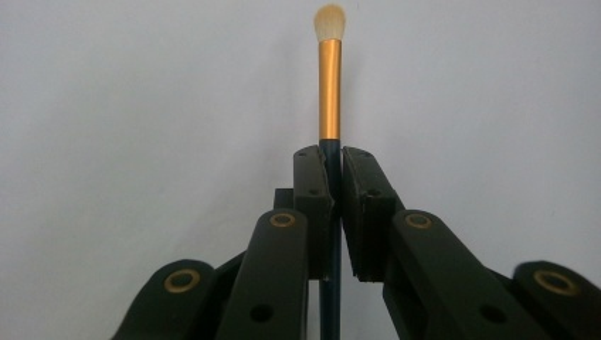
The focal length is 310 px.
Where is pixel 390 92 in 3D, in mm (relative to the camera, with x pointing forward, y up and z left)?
(151, 38, -44)

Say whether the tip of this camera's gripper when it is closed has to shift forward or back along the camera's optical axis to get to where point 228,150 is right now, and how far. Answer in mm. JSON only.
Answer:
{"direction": "forward", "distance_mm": 27}

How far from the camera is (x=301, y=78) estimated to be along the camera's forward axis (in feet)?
0.49

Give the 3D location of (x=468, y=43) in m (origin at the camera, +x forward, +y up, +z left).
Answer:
(0.160, 0.067, -0.088)

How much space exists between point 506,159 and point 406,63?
0.221 ft

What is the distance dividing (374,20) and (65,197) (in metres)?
0.17

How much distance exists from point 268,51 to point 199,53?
34 millimetres

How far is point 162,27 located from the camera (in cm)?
15.3

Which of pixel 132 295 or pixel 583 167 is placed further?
pixel 583 167

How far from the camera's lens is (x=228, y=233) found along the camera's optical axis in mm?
130

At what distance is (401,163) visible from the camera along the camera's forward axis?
0.467 ft

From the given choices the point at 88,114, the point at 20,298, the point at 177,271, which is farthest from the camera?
the point at 88,114

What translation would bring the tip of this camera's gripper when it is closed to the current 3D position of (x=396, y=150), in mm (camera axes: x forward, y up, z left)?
(32, 11, -35)

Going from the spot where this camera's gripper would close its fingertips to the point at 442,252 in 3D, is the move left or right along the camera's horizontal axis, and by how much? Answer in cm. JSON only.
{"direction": "right", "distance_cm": 1.9}

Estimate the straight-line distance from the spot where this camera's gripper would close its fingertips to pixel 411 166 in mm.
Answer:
52

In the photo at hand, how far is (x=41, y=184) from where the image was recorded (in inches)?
5.12

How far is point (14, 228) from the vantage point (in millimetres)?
125

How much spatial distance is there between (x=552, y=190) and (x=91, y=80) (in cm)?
22.3

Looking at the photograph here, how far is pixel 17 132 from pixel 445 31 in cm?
21.1

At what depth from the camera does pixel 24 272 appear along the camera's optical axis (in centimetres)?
12.1

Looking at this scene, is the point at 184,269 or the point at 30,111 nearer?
the point at 184,269

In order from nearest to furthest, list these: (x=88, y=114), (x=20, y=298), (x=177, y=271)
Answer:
(x=177, y=271), (x=20, y=298), (x=88, y=114)

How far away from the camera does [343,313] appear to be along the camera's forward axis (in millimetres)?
124

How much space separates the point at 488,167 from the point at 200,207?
0.13m

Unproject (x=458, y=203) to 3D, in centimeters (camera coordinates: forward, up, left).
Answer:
(14.0, -1.5, -7.2)

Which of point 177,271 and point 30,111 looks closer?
point 177,271

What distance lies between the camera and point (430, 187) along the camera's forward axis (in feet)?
0.46
